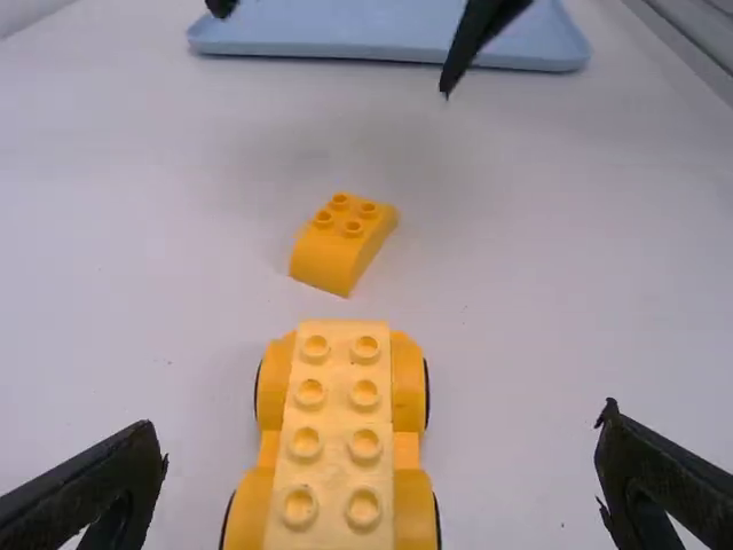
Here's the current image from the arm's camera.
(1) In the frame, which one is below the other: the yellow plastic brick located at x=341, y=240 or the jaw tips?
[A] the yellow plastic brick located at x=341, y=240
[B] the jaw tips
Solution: B
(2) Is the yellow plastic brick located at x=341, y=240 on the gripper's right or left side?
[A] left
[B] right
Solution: A
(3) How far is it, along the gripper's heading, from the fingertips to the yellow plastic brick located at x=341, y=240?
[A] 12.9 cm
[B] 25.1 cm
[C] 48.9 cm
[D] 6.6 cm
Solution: A
